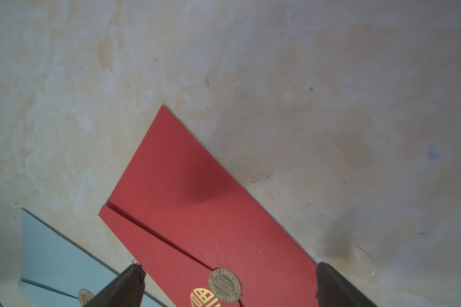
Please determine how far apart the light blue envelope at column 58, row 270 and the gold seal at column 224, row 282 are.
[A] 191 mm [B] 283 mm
[A] 191 mm
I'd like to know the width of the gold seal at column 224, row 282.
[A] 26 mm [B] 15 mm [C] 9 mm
[A] 26 mm
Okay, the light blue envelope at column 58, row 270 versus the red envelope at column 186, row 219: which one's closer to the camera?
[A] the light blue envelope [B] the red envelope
[B] the red envelope
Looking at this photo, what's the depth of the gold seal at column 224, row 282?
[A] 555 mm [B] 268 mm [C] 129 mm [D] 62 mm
[C] 129 mm
